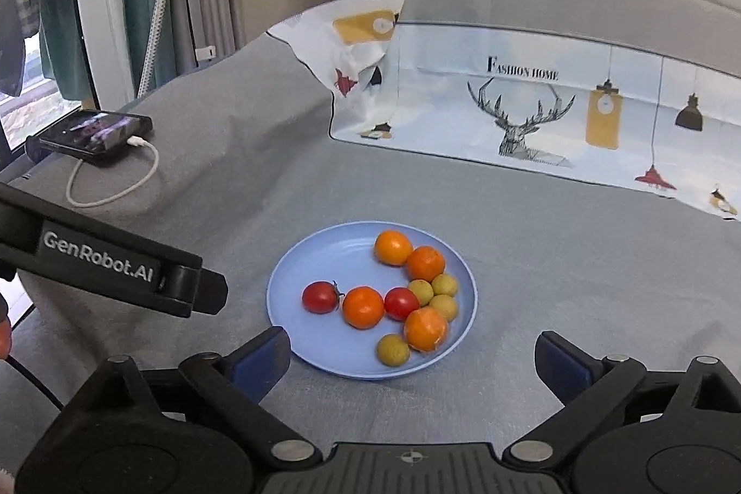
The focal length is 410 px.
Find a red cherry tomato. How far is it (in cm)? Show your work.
Location: (400, 300)
Endpoints: (386, 313), (412, 292)
Span in pixels = √((412 − 386)² + (313 − 292)²) = 33 px
Physical span ≈ 3.0 cm
Distance = focal length × physical span ÷ span in pixels = 410 × 3.0 ÷ 33 = 37.3 cm
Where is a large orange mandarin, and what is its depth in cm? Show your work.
Location: (424, 324)
Endpoints: (409, 344), (440, 314)
Span in pixels = √((440 − 409)² + (344 − 314)²) = 43 px
Physical span ≈ 3.7 cm
Distance = focal length × physical span ÷ span in pixels = 410 × 3.7 ÷ 43 = 35.3 cm
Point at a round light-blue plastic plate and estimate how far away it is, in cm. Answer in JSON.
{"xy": [337, 253], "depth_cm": 42.7}
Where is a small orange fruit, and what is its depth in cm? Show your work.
Location: (424, 263)
Endpoints: (409, 277), (439, 251)
Span in pixels = √((439 − 409)² + (277 − 251)²) = 40 px
Physical span ≈ 3.8 cm
Distance = focal length × physical span ÷ span in pixels = 410 × 3.8 ÷ 40 = 39.0 cm
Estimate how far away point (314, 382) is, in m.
0.313
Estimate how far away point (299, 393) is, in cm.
30.4
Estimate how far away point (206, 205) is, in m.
0.394
